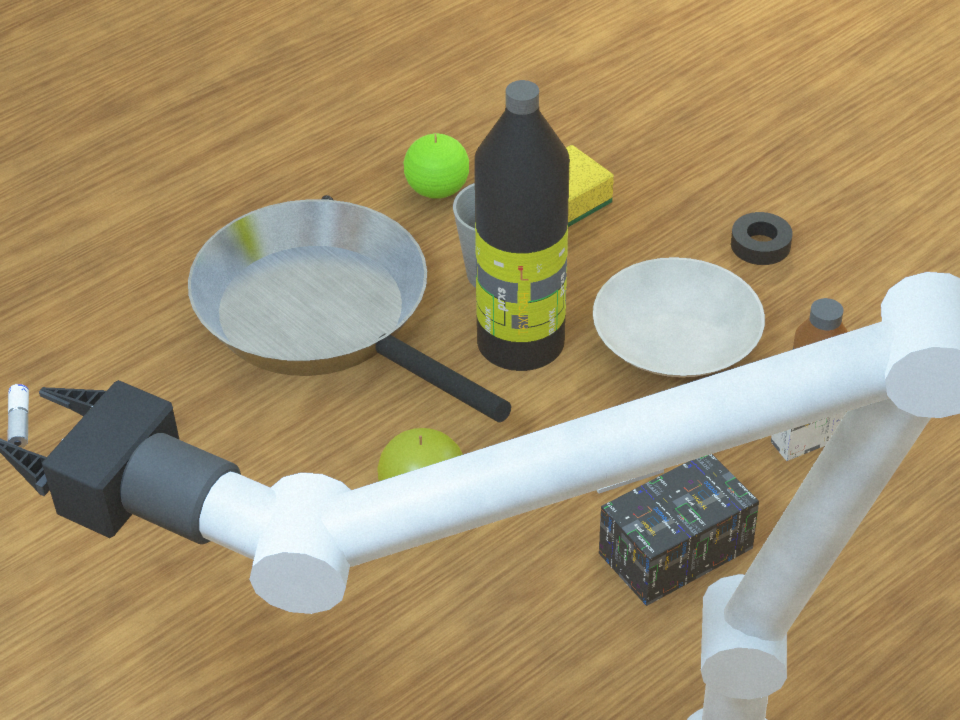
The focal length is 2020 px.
What width must the gripper clear to close on the bottle at pixel (521, 235)? Reply in plain English.
=> 0.09 metres wide.
Can you estimate how far the roll of tape at pixel (759, 248) is from the battery at pixel (18, 415)? Reply in plain English.
=> Somewhere around 0.91 metres.
How broad is the roll of tape? Reply in plain English.
=> Just about 0.06 metres.
